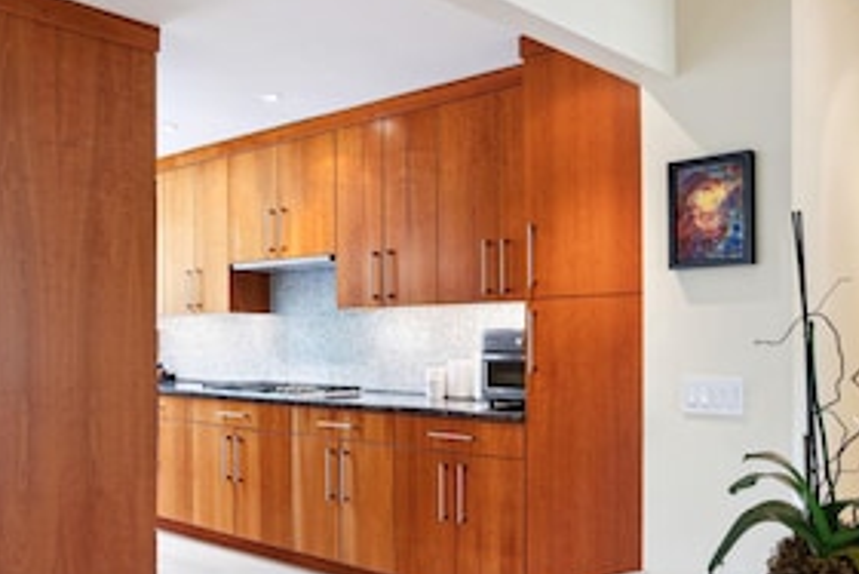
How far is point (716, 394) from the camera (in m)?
3.090
